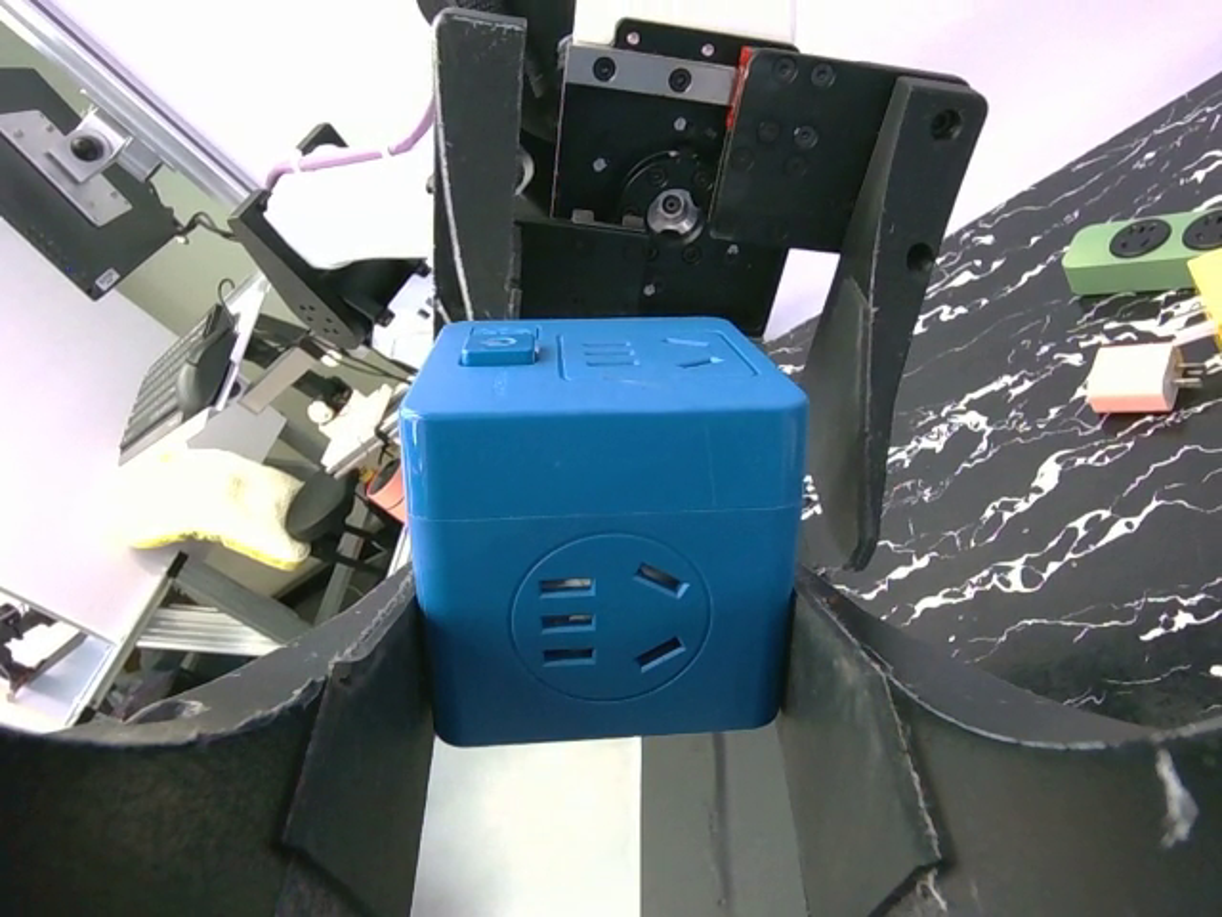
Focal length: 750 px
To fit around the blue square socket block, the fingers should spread 2.2 inches.
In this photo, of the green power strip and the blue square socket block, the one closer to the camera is the blue square socket block.
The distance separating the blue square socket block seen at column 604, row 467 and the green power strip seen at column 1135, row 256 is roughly 22.2 inches.
